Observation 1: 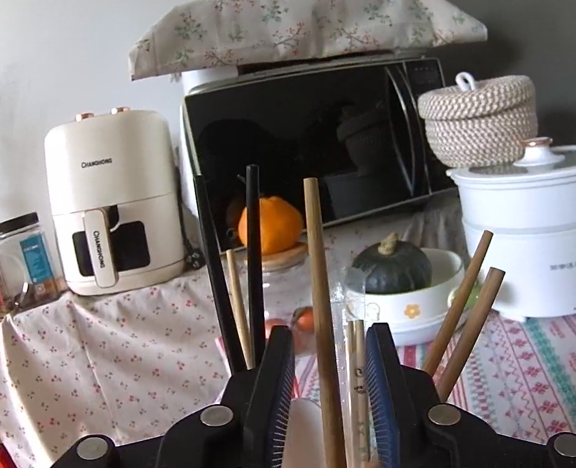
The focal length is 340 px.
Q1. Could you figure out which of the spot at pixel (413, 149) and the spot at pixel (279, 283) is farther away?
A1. the spot at pixel (413, 149)

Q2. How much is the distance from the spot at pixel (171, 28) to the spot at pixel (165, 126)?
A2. around 20.7 centimeters

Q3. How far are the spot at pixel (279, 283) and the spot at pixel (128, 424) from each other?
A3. around 40.3 centimeters

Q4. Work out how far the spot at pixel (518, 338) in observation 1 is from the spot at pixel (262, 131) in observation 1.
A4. around 45.1 centimeters

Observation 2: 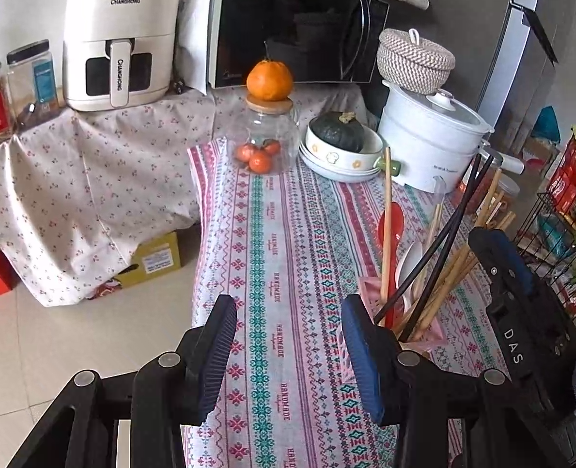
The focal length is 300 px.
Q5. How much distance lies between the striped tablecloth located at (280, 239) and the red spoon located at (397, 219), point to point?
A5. around 20.1 centimeters

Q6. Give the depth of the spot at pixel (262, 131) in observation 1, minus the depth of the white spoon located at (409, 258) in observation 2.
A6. 33.9 centimeters

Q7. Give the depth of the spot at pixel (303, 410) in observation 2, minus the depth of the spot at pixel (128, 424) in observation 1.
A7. -36.5 centimeters

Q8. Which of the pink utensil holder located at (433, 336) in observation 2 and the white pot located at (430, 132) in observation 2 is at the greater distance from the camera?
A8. the white pot

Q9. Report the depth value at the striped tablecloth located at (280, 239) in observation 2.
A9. around 42.3 centimeters

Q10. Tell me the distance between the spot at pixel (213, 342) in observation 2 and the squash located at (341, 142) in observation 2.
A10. around 47.3 centimeters

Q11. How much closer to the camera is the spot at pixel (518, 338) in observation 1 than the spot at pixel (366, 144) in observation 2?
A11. 16.4 centimeters

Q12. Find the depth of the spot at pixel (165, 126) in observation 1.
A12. around 68.9 centimeters

